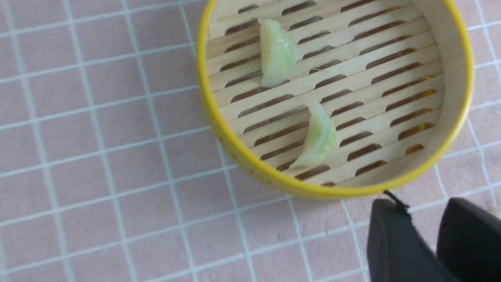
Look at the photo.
[request] how long the cream-white dumpling at [280, 55] is? Tell me briefly.
[reply] About 51 mm, I think.
[request] the depth at the cream-white dumpling at [280, 55]? Tell me briefly.
[reply] About 324 mm.
